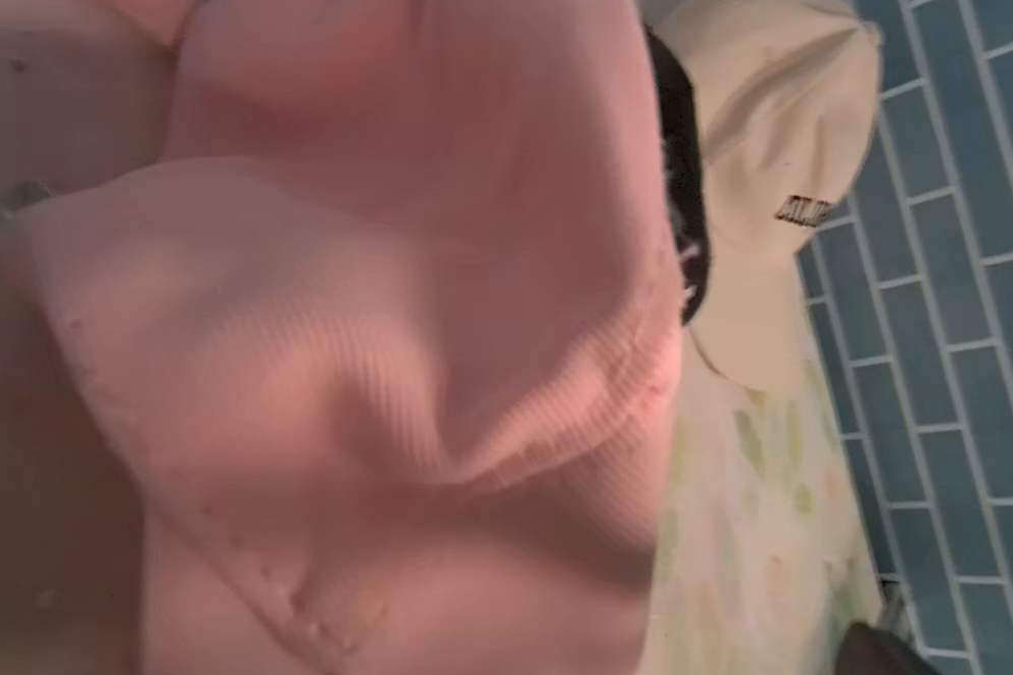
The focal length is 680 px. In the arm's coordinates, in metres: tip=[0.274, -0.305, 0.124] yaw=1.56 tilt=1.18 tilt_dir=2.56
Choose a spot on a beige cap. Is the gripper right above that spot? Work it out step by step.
Beige cap: at (775, 48)
Where the gripper would land: (152, 626)
Offset right in the picture ≈ 0.255 m
Offset up in the picture ≈ 0.277 m
Picture right, in the arm's axes = (cos(yaw), sin(yaw)) = (cos(1.56), sin(1.56)) = (0.011, 1.000)
Picture up, in the arm's axes = (-sin(yaw), cos(yaw)) = (-1.000, 0.011)
Move = offset right × picture right + offset up × picture up = 0.255 × (0.011, 1.000) + 0.277 × (-1.000, 0.011) = (-0.274, 0.258) m
Goal = tip + move = (0.274, -0.305) + (-0.274, 0.258) = (0.000, -0.047) m
Length of the move = √((-0.274)² + 0.258²) = 0.376 m
Lined up (within 0.02 m)? 0.376 ≥ 0.02, so no
